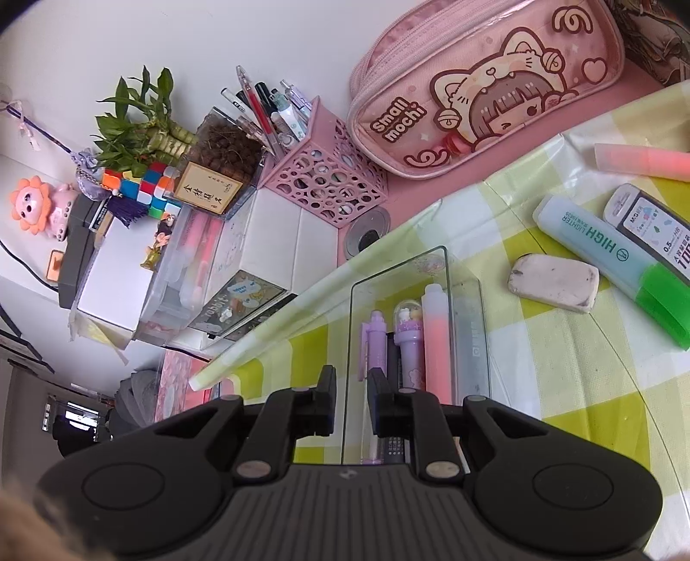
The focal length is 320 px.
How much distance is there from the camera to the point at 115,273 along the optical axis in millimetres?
270

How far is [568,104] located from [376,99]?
0.465 feet

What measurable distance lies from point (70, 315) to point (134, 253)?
100 millimetres

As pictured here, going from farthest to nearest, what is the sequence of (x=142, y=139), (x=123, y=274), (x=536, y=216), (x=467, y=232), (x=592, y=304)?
1. (x=123, y=274)
2. (x=142, y=139)
3. (x=467, y=232)
4. (x=536, y=216)
5. (x=592, y=304)

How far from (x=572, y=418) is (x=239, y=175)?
0.310 m

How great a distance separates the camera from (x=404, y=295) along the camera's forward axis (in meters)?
0.230

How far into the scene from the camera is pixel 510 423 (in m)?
0.073

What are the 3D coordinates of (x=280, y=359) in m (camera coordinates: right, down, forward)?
(-0.072, 0.063, 0.337)

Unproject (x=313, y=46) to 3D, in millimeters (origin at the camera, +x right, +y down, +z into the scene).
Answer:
(-30, -221, 215)

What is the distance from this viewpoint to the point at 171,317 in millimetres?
291

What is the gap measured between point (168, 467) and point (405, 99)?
221mm

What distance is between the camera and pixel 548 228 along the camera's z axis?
0.504ft

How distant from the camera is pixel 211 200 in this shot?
28.8 cm

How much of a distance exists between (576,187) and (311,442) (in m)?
0.278

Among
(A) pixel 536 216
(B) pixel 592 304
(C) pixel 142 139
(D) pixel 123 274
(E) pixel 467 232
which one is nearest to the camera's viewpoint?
(B) pixel 592 304

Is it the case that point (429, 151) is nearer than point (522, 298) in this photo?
No

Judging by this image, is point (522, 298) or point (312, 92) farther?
point (312, 92)

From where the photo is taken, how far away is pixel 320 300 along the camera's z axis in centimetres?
26.6

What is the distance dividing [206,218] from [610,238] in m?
0.349

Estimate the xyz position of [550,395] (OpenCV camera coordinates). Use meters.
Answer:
(0.104, 0.049, 0.135)

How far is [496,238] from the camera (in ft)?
0.626

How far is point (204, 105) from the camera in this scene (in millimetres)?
258

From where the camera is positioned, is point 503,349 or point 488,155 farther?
point 488,155
